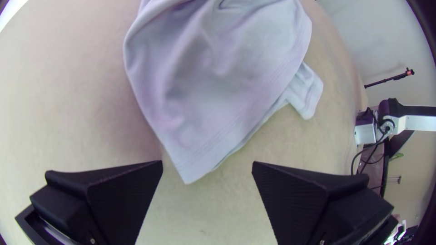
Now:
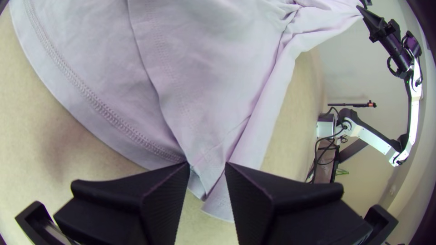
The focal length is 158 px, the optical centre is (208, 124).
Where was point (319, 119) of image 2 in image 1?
[356, 123]
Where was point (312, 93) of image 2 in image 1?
[341, 95]
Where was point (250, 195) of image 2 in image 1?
on the gripper
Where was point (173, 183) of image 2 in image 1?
on the gripper
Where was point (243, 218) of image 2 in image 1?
on the gripper
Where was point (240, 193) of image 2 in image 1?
on the gripper
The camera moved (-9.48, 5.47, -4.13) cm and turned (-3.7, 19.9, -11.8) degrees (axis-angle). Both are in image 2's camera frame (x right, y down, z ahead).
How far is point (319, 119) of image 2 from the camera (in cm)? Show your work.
Same point in image 1: (356, 123)
Lens distortion: too large to triangulate
Depth ≈ 40.2 cm
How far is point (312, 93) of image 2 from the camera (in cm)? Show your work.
Same point in image 1: (341, 95)
Lens distortion: too large to triangulate
Depth ≈ 35.6 cm
